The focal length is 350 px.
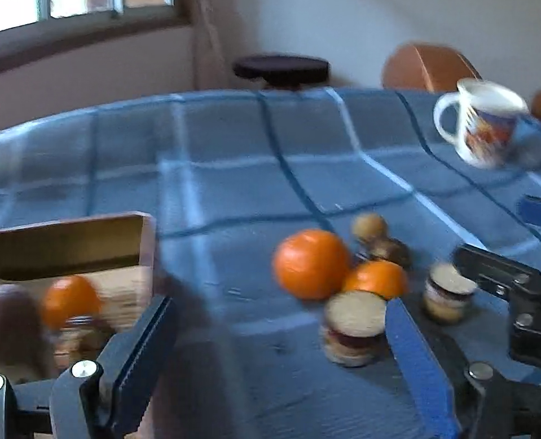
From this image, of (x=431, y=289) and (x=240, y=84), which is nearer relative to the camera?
(x=431, y=289)

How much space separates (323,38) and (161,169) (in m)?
2.32

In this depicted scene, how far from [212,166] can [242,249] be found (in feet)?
0.43

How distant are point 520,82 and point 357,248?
267.7 cm

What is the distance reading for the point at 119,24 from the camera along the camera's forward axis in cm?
141.8

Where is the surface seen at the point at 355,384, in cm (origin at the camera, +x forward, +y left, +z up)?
(16.4, -4.4, -8.7)

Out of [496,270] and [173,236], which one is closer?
[496,270]

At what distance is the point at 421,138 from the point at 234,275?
33.6 centimetres

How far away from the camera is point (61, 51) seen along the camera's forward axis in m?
1.10

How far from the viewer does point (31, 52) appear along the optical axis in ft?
3.11

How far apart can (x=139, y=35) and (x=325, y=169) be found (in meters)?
1.72

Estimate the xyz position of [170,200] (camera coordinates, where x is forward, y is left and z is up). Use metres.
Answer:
(0.307, 0.091, 0.017)

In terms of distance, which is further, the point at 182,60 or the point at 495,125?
the point at 182,60

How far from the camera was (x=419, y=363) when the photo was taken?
8.5 centimetres

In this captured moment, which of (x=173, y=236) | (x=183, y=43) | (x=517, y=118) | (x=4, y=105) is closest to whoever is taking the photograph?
(x=173, y=236)

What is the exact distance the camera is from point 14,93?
36.63 inches

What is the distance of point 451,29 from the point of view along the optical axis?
1919 millimetres

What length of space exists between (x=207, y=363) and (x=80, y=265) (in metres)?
0.12

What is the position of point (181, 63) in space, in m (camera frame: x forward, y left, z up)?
(2.086, 0.594, 1.027)

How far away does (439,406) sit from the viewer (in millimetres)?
69

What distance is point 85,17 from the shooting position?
1.24 meters

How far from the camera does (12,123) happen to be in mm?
956

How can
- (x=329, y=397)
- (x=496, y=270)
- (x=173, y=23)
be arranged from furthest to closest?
(x=173, y=23) > (x=329, y=397) > (x=496, y=270)
